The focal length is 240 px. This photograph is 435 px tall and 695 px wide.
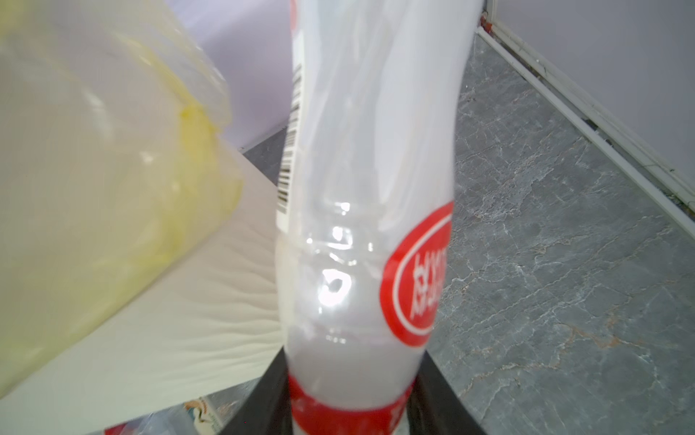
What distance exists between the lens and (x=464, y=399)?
23.2 cm

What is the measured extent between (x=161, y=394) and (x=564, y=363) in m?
0.319

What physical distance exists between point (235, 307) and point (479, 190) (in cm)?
28.6

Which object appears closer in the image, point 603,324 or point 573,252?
point 603,324

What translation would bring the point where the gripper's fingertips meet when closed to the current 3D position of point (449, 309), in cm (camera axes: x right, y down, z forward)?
(10.8, 5.1, 17.1)

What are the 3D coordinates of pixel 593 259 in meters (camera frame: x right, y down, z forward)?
(0.233, 0.045, 0.235)

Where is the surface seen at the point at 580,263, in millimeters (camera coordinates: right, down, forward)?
(223, 49, 238)

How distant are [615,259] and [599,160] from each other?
0.102 m

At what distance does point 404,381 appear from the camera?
0.062 metres

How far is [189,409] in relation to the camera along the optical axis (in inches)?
11.39

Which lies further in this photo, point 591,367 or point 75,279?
point 591,367

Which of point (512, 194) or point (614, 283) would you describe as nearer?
point (614, 283)

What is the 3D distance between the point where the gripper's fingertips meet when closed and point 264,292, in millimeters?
131

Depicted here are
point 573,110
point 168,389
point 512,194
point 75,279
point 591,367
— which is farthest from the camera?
point 573,110

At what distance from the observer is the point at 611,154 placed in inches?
10.27

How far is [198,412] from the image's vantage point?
0.292 meters

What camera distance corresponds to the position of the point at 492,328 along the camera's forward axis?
0.245 meters

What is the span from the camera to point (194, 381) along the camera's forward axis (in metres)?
0.178

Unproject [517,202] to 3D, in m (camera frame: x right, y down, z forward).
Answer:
(0.190, -0.008, 0.279)

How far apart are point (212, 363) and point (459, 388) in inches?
8.76

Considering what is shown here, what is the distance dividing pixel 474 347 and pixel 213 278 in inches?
9.65

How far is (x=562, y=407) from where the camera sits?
0.678 feet

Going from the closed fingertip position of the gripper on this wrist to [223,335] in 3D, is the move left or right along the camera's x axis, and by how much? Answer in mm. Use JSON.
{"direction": "left", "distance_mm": 91}

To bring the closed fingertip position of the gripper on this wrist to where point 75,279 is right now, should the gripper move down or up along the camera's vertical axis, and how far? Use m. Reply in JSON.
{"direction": "up", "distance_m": 0.028}

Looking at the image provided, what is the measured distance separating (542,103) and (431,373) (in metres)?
0.367

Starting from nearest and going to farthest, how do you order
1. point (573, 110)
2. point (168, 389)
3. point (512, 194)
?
point (168, 389), point (512, 194), point (573, 110)

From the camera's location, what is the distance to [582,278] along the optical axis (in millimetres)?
232
